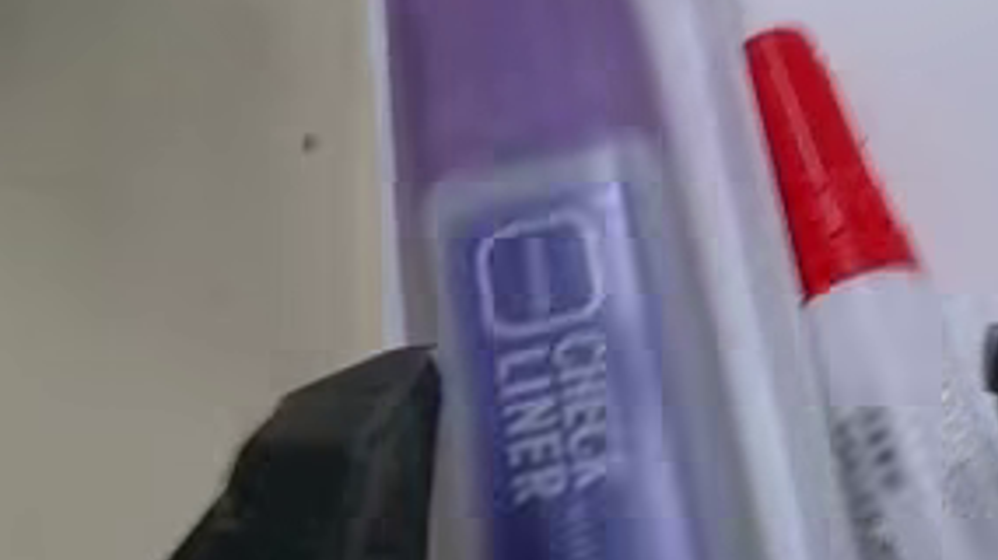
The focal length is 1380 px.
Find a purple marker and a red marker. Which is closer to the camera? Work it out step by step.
Purple marker: at (576, 558), depth ≈ 12.3 cm
Red marker: at (835, 187), depth ≈ 14.8 cm
Compare the depths: 12.3 < 14.8
Closer: purple marker
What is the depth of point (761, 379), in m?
0.144
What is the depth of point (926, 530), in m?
0.132
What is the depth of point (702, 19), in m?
0.169
